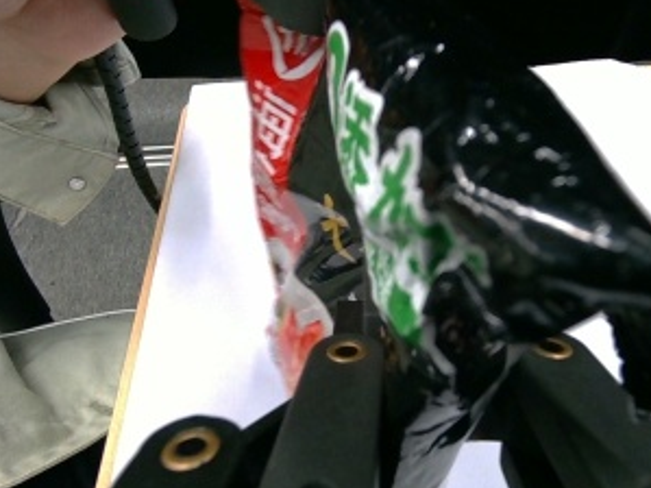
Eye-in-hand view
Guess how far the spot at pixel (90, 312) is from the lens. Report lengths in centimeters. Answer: Maybe 112.3 cm.
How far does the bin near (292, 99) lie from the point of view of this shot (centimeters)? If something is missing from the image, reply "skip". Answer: skip
